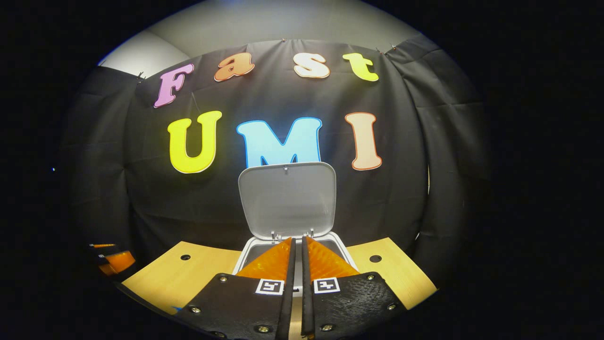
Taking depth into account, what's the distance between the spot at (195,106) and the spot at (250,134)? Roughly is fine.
about 0.36 metres

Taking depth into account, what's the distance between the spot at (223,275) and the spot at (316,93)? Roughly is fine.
about 0.71 metres

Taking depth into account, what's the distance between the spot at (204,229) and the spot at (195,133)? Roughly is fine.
about 0.51 metres

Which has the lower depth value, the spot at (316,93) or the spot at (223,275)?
the spot at (223,275)

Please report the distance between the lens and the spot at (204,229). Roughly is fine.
about 0.59 metres

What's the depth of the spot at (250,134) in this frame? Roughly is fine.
about 0.56 metres

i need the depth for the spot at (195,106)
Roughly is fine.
about 0.53 metres

